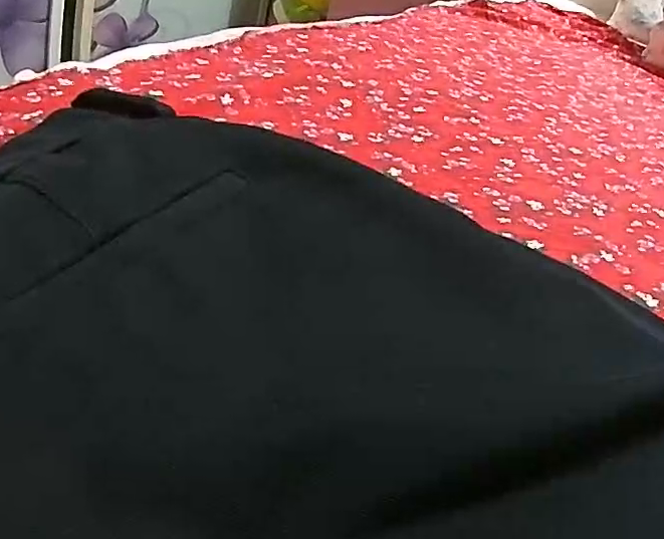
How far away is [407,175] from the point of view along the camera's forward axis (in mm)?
355

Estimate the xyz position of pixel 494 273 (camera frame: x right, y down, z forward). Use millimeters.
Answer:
(53, 1, 199)

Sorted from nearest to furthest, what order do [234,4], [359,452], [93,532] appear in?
1. [93,532]
2. [359,452]
3. [234,4]

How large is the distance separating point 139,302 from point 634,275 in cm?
25.1

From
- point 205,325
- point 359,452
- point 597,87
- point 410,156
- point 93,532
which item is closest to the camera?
point 93,532

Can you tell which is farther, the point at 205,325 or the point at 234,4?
the point at 234,4

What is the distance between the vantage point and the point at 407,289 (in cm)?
18.9

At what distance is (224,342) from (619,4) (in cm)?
160.3

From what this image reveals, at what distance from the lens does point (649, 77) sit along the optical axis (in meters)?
0.93

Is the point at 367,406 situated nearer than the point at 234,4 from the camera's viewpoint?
Yes

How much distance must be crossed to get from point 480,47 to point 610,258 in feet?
1.67

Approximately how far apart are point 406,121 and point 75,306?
32.4 cm

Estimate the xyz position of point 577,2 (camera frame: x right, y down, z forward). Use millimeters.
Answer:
(622, -785, 1542)

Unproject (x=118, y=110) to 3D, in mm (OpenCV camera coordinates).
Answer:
(-91, -68, 242)

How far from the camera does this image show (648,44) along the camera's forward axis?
1.01m

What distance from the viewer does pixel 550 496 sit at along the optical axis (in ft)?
0.45

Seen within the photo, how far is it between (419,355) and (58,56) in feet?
5.40

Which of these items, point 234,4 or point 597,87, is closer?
point 597,87

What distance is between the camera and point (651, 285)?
0.964 feet

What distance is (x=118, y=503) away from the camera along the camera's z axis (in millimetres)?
121

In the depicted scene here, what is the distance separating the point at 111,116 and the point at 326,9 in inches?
66.80

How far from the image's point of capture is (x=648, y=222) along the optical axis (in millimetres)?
370

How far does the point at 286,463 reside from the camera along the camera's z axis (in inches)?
5.33
